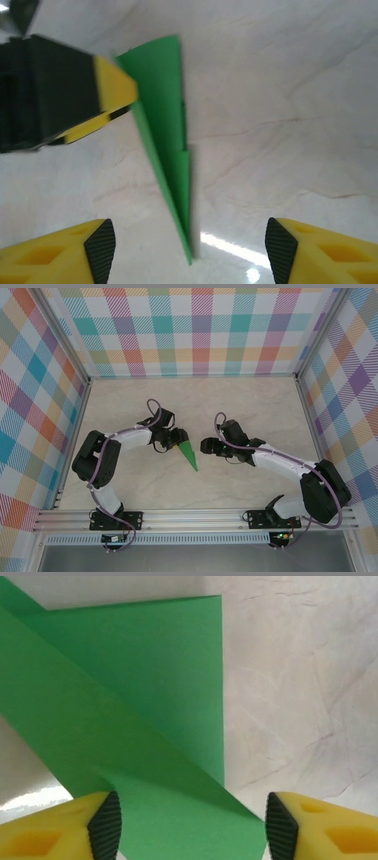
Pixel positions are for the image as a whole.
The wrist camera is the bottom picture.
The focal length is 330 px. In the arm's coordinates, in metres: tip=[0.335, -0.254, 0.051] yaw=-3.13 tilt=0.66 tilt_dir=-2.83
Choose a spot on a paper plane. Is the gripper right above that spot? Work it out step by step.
Paper plane: pixel (137, 700)
Spot straight below the gripper: (185, 803)
Error right in the image ≈ -0.003 m
Error up in the image ≈ 0.027 m
Image right, in the arm's axes = (cos(yaw), sin(yaw)) = (cos(-3.13), sin(-3.13)) = (-1.000, -0.012)
Image up, in the arm's axes = (-sin(yaw), cos(yaw)) = (0.012, -1.000)
Move = error right · image right + error up · image up = -0.003 · (-1.000, -0.012) + 0.027 · (0.012, -1.000) = (0.003, -0.027) m
Target = tip + move = (0.335, -0.254) + (0.003, -0.027) = (0.338, -0.281) m
Distance to move = √(0.003² + (-0.027)²) = 0.027 m
Lined up (within 0.02 m)? 0.027 ≥ 0.02, so no
